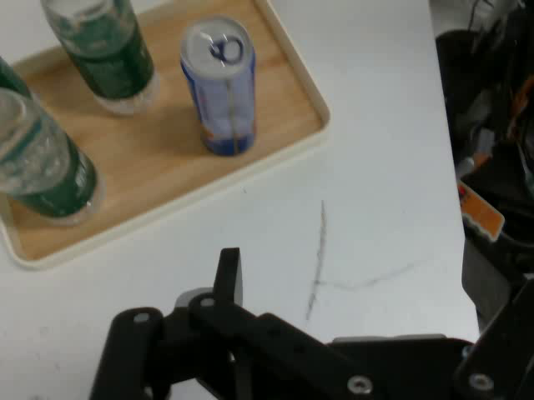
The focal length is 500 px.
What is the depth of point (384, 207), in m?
0.463
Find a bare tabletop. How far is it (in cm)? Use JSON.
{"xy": [375, 167], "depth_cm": 47.5}
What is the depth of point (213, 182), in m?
0.448
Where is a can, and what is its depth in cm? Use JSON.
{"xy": [220, 84], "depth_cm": 35.2}
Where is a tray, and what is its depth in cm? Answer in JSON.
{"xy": [284, 132], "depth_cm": 48.5}
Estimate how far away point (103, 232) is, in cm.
43.3
